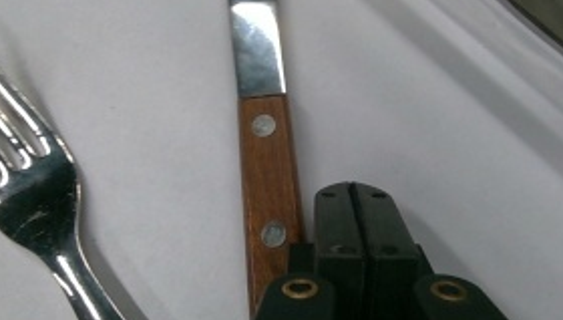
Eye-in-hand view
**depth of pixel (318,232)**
78 millimetres

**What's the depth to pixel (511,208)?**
109 millimetres

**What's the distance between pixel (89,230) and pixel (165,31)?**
58 millimetres

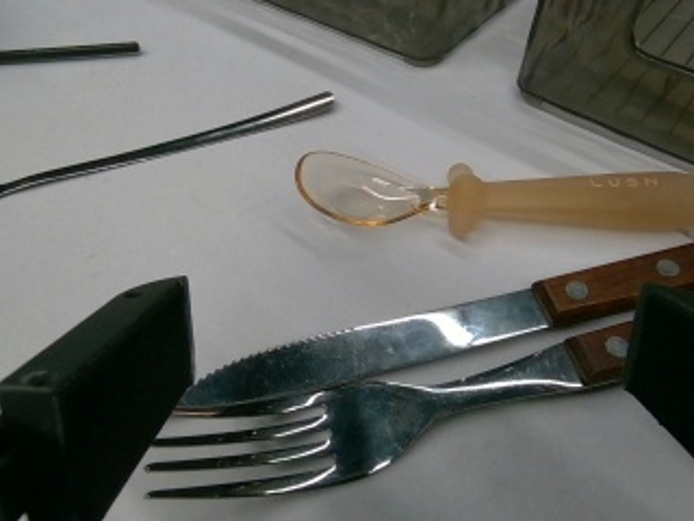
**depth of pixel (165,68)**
222 millimetres

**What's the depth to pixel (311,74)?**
210 millimetres

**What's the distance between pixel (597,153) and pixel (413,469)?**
131 millimetres

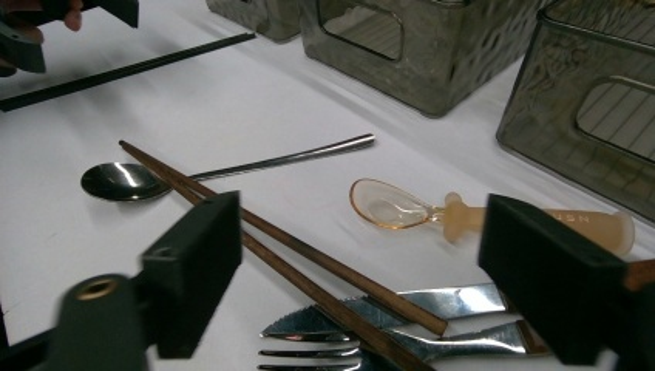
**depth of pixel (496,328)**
137 millimetres

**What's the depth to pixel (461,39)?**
191 millimetres

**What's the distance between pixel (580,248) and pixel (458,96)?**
182 millimetres

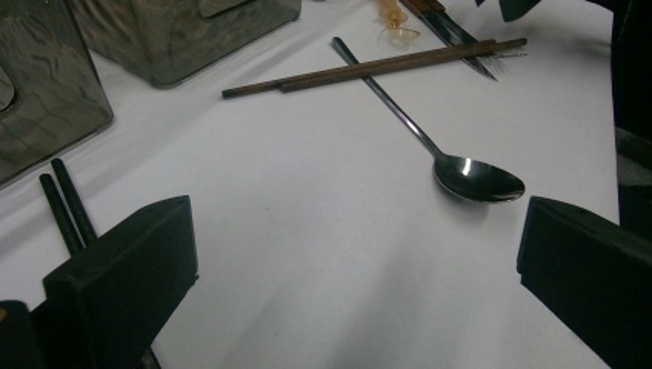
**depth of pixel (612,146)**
240 millimetres

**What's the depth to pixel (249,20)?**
233 millimetres

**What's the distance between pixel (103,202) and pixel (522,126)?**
261 millimetres

